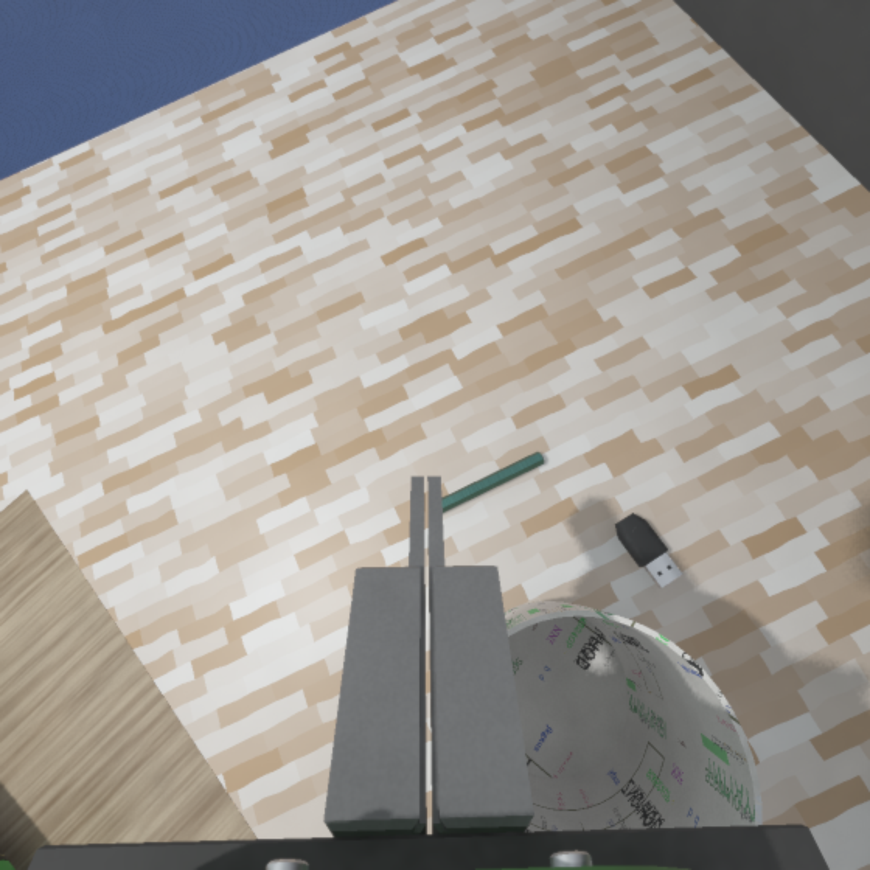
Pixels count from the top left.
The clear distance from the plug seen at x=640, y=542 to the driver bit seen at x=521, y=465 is 1.8 inches.
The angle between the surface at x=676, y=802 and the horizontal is 89 degrees.
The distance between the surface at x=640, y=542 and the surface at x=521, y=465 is 2.6 inches.
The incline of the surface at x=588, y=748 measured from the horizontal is 0 degrees.
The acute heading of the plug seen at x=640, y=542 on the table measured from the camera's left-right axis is 59 degrees.
